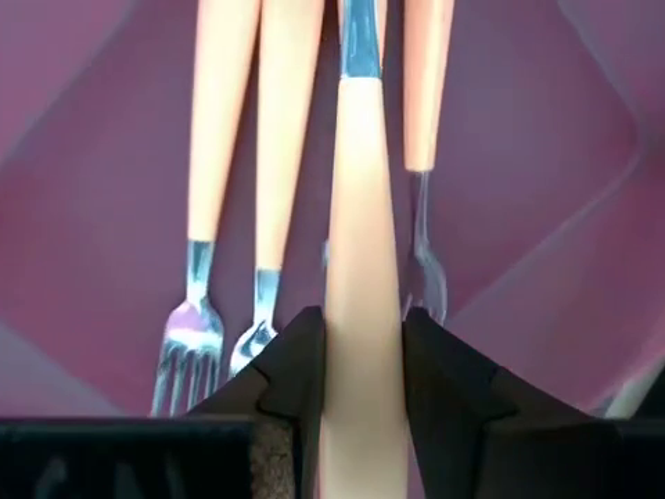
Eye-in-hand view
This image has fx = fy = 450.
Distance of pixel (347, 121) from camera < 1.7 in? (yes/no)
no
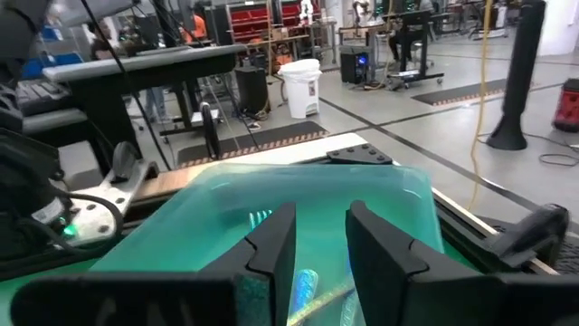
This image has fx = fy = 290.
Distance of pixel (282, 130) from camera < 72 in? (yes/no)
no
